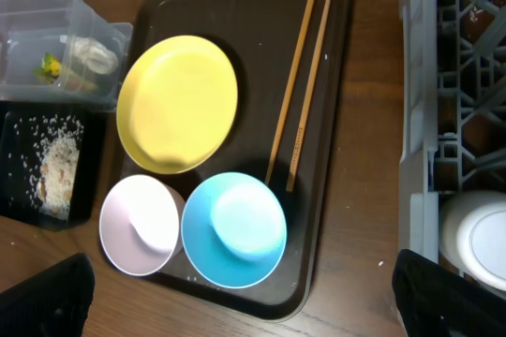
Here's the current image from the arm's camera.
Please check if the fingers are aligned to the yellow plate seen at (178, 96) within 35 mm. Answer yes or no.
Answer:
No.
